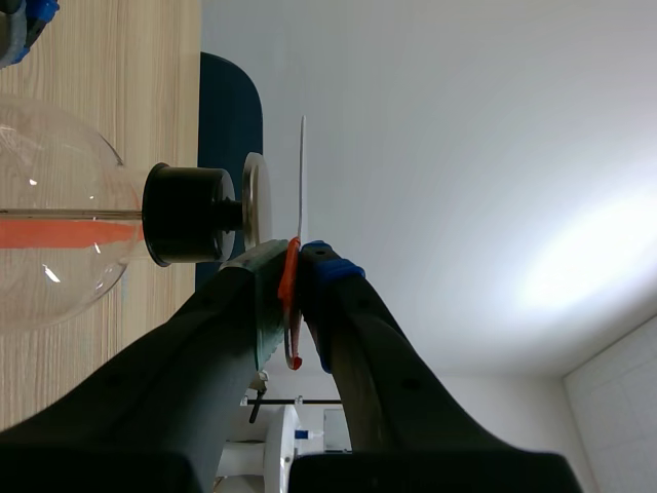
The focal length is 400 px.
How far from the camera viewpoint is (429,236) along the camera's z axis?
145.1cm

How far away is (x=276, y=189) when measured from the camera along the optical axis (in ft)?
4.198

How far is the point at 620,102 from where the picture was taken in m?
1.045

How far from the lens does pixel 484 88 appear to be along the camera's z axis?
3.354 ft

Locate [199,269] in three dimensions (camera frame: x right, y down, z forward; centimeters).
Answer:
(-19.1, 3.6, 56.6)

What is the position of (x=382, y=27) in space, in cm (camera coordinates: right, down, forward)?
(11.0, -49.9, 91.6)

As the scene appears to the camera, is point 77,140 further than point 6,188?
Yes

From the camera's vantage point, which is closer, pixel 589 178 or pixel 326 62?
pixel 326 62

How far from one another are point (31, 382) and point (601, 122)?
1.319 m

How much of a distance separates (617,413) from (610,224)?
123.8cm

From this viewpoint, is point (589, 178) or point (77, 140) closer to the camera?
point (77, 140)

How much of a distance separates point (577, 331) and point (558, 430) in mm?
742

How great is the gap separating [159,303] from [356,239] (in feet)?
3.535

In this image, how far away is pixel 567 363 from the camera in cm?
229.7

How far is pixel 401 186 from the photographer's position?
1.270 metres

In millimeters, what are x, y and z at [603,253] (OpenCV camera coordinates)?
(1022, 35, 1508)

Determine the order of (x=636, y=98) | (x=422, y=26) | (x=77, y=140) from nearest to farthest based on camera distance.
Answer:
(x=77, y=140) < (x=422, y=26) < (x=636, y=98)

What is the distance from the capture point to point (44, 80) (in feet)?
0.806

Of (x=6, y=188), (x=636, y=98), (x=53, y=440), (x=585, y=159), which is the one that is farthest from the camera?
(x=585, y=159)

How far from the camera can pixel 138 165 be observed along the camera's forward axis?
37.0 centimetres

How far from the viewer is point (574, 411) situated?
235.5 centimetres

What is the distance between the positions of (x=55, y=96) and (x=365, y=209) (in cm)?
112.7

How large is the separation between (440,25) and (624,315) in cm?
169.9
